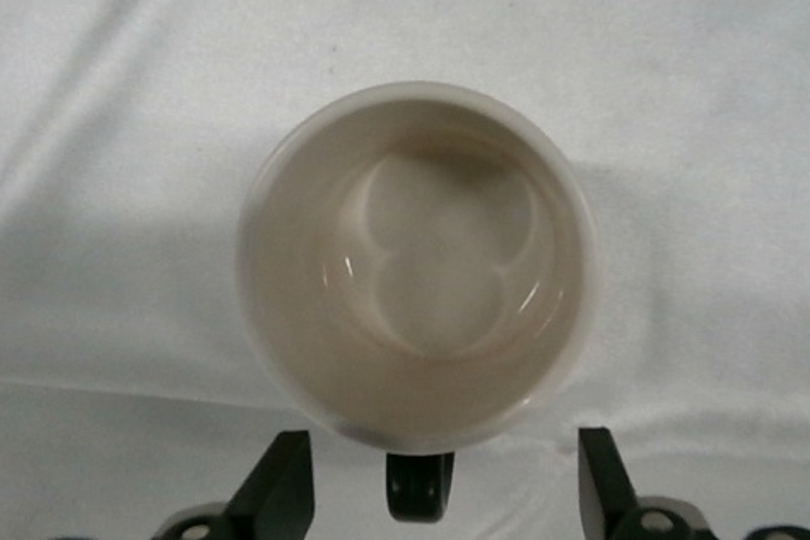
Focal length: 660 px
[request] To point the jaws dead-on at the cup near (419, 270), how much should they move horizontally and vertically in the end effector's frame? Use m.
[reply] 0.014 meters left, 0.028 meters up
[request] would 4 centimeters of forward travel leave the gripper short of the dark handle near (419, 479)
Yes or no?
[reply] no
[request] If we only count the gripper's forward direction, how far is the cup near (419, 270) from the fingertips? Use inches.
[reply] 3.4 inches
